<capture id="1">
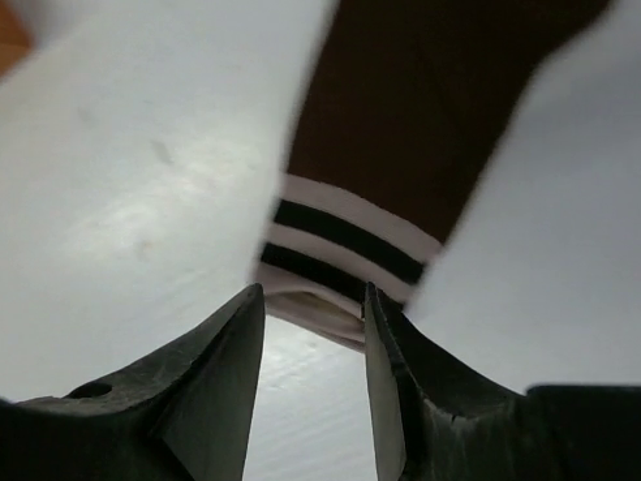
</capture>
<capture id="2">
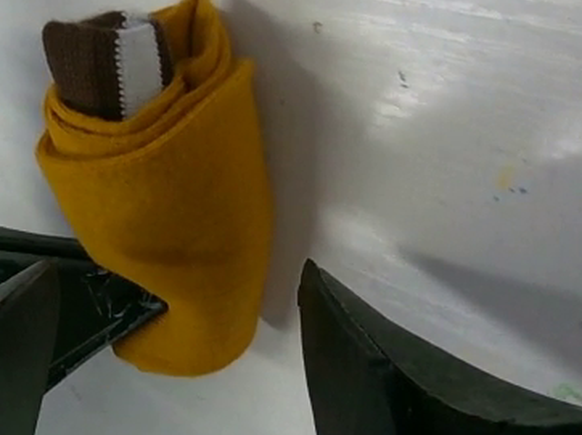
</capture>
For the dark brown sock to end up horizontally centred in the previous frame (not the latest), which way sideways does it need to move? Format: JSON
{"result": "left"}
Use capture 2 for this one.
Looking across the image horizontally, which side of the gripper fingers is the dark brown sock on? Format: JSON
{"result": "left"}
